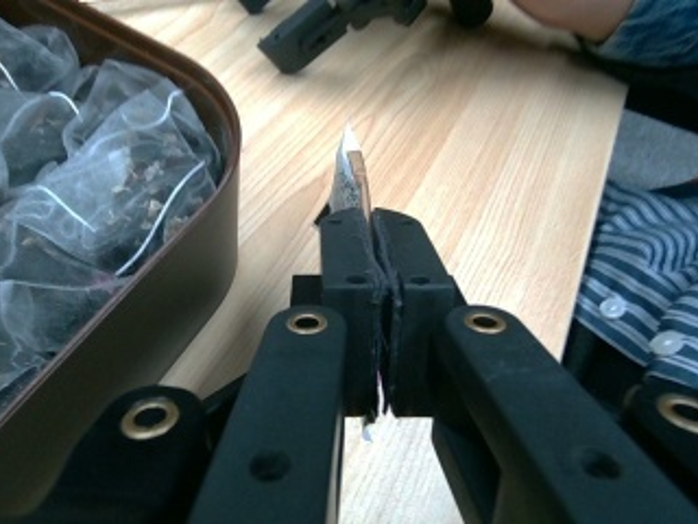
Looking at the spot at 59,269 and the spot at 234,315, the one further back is the spot at 234,315.
